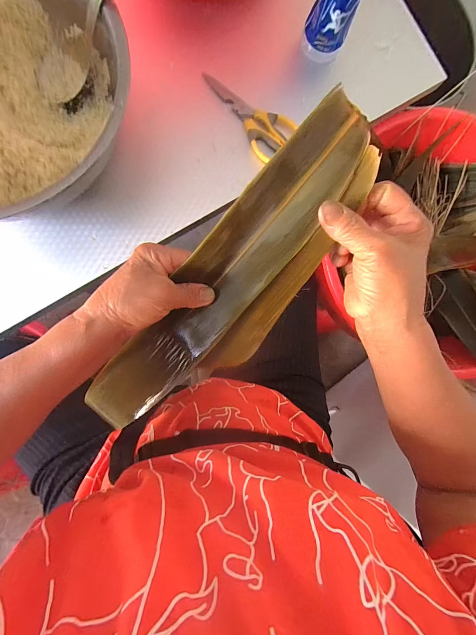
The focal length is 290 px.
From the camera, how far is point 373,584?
0.14m

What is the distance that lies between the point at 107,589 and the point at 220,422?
0.562 feet

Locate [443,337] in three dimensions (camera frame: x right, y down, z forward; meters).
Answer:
(0.447, 0.043, 0.622)

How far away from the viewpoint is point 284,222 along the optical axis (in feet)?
0.78

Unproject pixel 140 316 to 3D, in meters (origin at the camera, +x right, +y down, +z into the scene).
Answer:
(-0.081, -0.001, 0.236)

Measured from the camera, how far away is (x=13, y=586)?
6.25 inches

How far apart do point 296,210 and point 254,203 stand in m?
0.04

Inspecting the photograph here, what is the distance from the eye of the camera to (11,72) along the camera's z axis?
39.6 centimetres

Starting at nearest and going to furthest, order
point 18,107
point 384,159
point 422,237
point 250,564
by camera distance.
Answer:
point 250,564
point 422,237
point 18,107
point 384,159

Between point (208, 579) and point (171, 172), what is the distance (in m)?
0.48

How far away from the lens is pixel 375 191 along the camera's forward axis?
22.2 cm

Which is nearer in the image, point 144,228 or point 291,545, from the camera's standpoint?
point 291,545

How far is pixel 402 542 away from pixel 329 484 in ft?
0.18

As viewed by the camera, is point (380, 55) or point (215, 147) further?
point (380, 55)

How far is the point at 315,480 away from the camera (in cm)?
22.1

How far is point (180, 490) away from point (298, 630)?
104 millimetres

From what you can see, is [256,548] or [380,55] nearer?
[256,548]

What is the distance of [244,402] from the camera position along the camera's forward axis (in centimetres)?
35.1

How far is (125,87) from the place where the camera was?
0.34m

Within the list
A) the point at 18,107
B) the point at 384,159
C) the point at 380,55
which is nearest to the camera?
the point at 18,107

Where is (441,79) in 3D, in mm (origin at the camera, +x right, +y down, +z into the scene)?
(372, -434, 522)

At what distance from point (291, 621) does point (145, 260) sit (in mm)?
245

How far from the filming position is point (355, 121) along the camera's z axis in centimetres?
20.3
